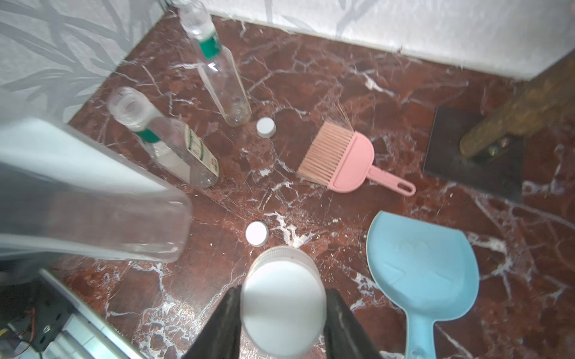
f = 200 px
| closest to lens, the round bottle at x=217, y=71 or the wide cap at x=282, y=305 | the wide cap |
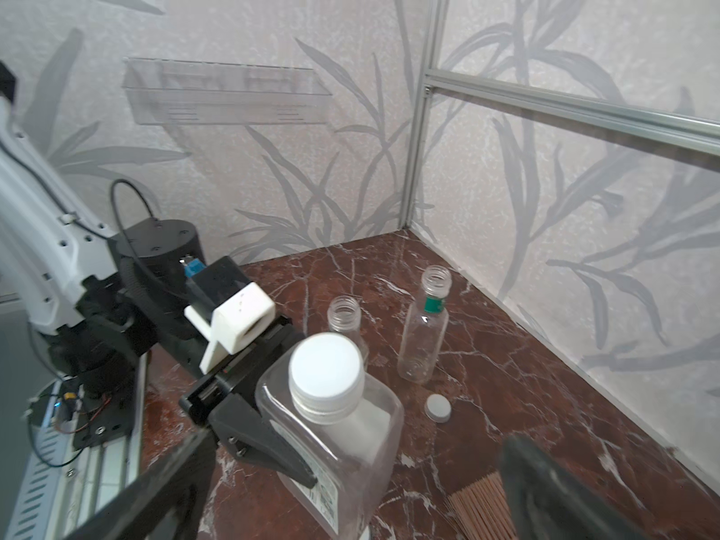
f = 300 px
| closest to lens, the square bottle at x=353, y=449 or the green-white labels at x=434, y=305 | the square bottle |
